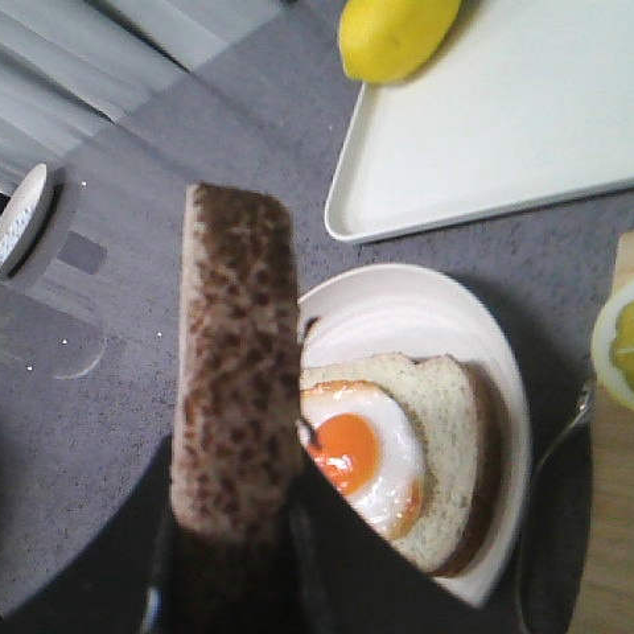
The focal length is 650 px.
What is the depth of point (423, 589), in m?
0.066
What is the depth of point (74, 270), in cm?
81.1
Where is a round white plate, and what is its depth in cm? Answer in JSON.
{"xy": [406, 309], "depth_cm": 32.5}
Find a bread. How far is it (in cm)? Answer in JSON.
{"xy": [447, 403], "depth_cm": 26.9}
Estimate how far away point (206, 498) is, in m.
0.084
